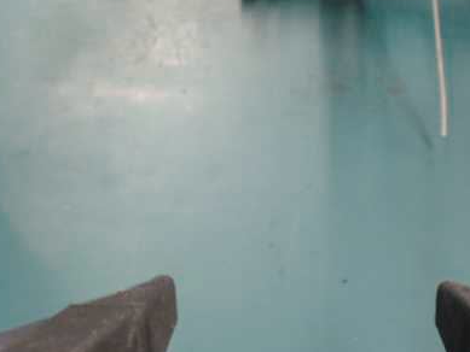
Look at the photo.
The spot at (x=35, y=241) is 0 centimetres above the table.
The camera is 25 centimetres above the table.
